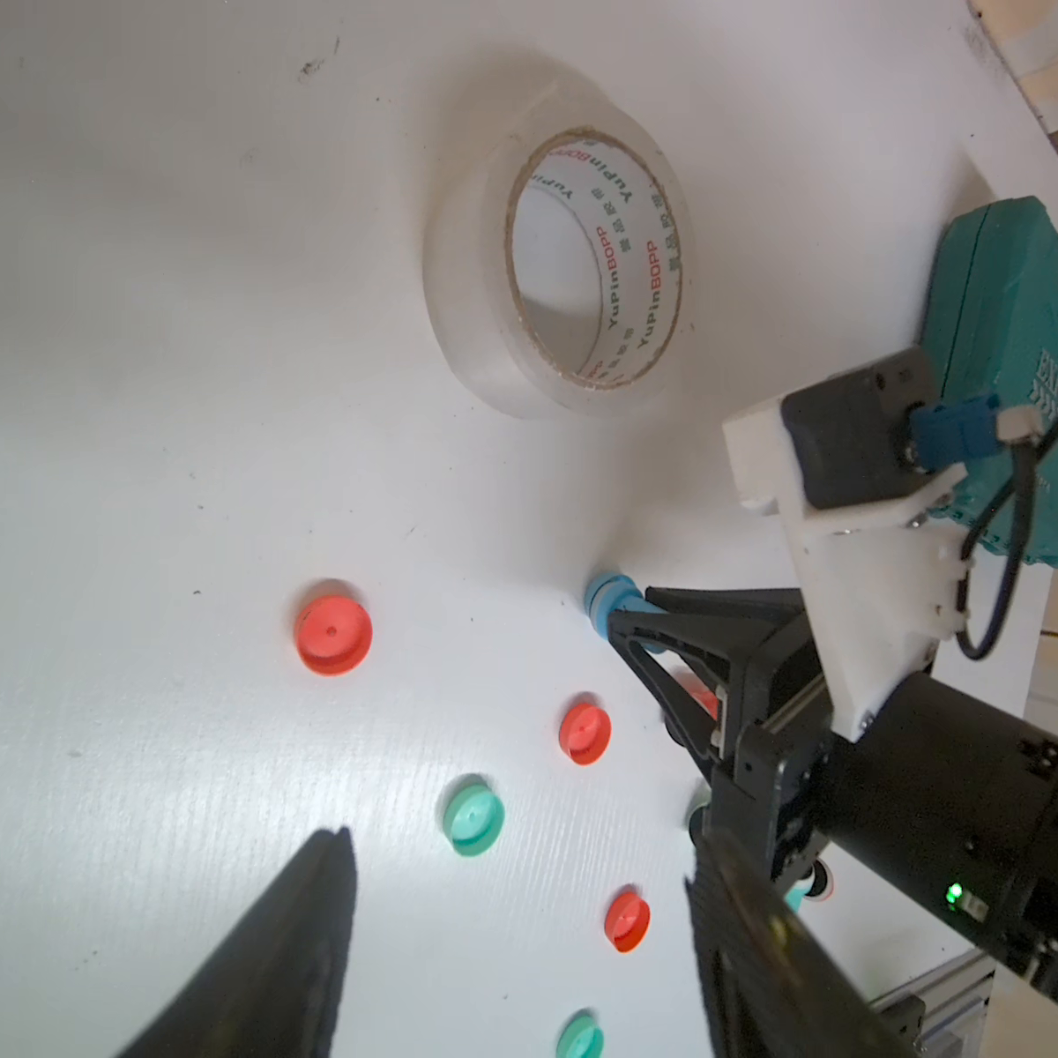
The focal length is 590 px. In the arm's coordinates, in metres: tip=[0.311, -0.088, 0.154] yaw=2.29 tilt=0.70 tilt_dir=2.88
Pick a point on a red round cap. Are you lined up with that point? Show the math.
Red round cap: at (335, 626)
Spot straight below the gripper: (301, 650)
Error right in the image: about 0.012 m
Error up in the image: about 0.006 m
Image right, in the arm's axes = (cos(yaw), sin(yaw)) = (cos(2.29), sin(2.29)) = (-0.659, 0.752)
Image up, in the arm's axes = (-sin(yaw), cos(yaw)) = (-0.752, -0.659)
Move = error right * image right + error up * image up = 0.012 * (-0.659, 0.752) + 0.006 * (-0.752, -0.659) = (-0.012, 0.005) m
Target = tip + move = (0.311, -0.088) + (-0.012, 0.005) = (0.299, -0.083) m
Distance to move = sqrt((-0.012)^2 + 0.005^2) = 0.013 m
Lined up (within 0.02 m)? 0.013 < 0.02, so yes
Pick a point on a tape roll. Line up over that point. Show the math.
Tape roll: at (558, 240)
Spot straight below the gripper: (301, 650)
Error right in the image: about 0.109 m
Error up in the image: about 0.148 m
Image right, in the arm's axes = (cos(yaw), sin(yaw)) = (cos(2.29), sin(2.29)) = (-0.659, 0.752)
Image up, in the arm's axes = (-sin(yaw), cos(yaw)) = (-0.752, -0.659)
Move = error right * image right + error up * image up = 0.109 * (-0.659, 0.752) + 0.148 * (-0.752, -0.659) = (-0.183, -0.016) m
Target = tip + move = (0.311, -0.088) + (-0.183, -0.016) = (0.128, -0.104) m
Distance to move = sqrt((-0.183)^2 + (-0.016)^2) = 0.184 m
Already lined up (within 0.02 m)? 0.184 >= 0.02, so no
